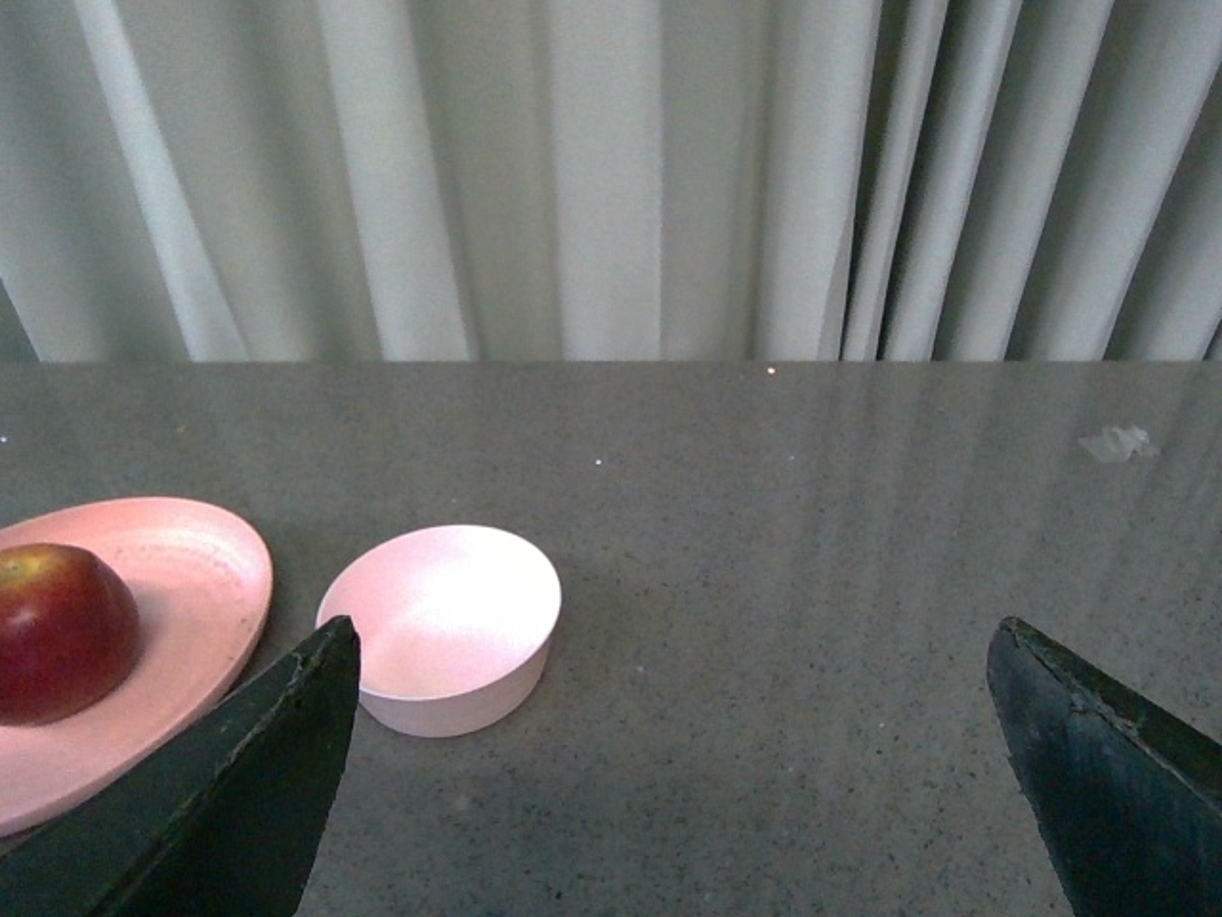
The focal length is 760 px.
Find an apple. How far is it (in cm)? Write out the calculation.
Pixel: (69, 619)
Endpoints: (70, 547), (70, 713)
Apparent span = 713 - 547 = 166 px
Physical span ~ 8.0 cm
Depth = focal length * physical span / apparent span = 760 * 8.0 / 166 = 36.6 cm
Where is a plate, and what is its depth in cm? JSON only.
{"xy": [193, 562], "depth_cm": 46.5}
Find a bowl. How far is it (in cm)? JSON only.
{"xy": [451, 606], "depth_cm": 43.3}
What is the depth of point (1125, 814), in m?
0.077
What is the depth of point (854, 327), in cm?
68.3
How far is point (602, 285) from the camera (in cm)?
67.0
